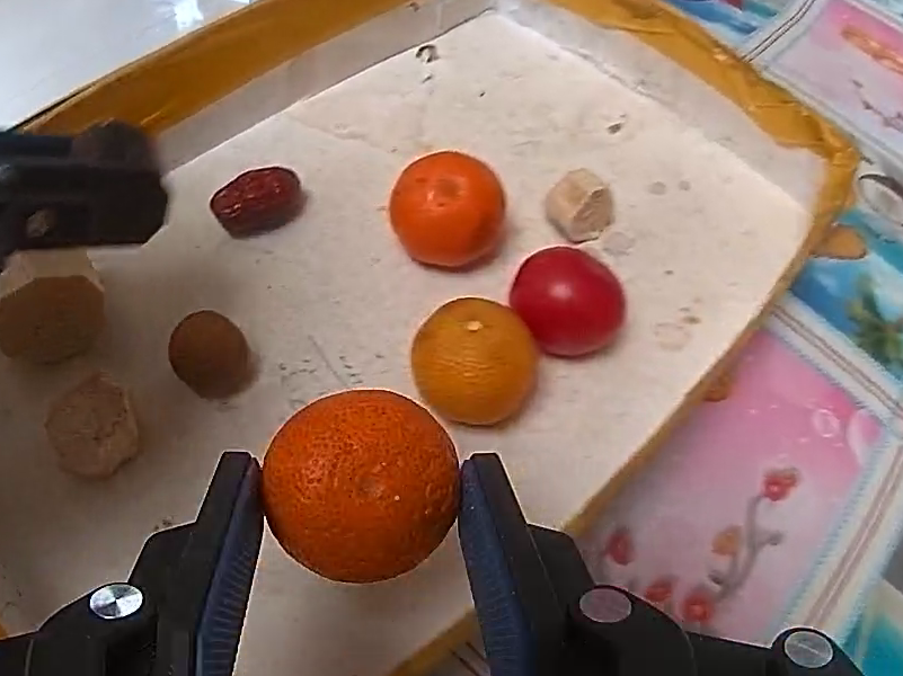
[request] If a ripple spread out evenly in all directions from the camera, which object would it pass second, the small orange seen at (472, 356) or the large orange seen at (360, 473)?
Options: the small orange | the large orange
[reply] the small orange
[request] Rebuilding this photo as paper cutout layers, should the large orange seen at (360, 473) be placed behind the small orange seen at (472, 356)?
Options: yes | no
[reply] no
